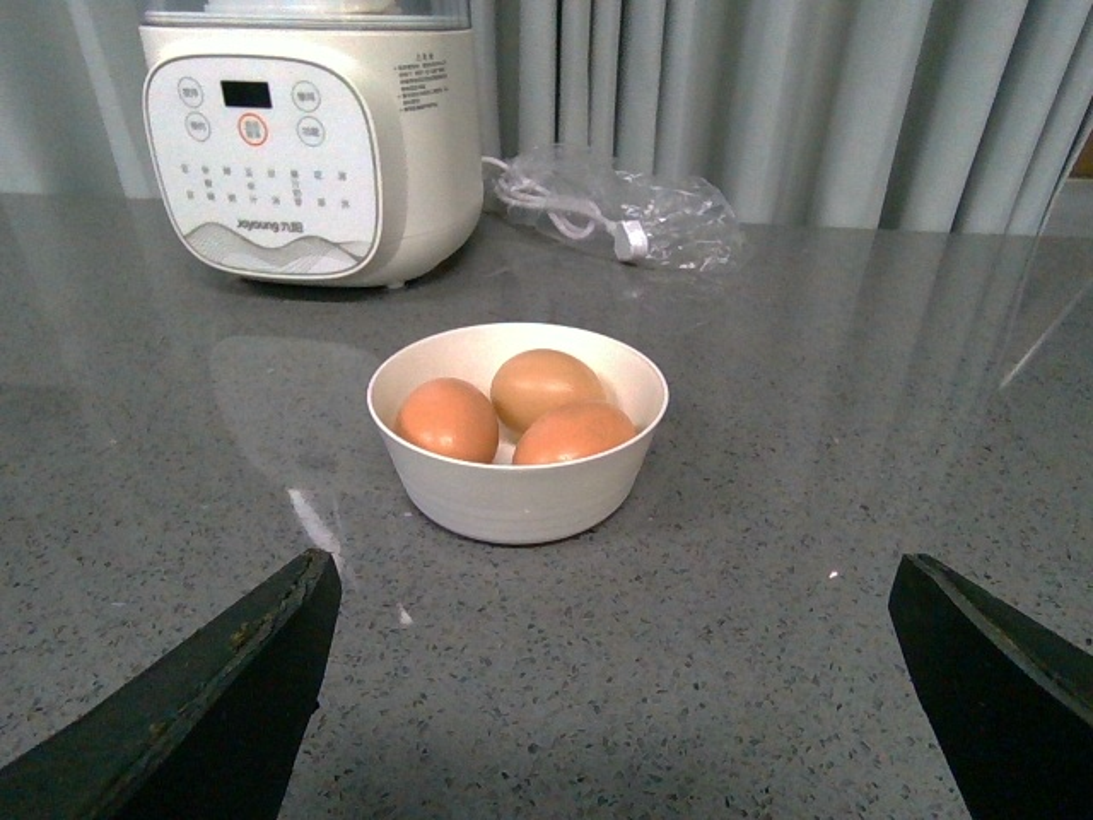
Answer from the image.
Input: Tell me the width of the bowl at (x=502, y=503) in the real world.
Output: about 96 mm
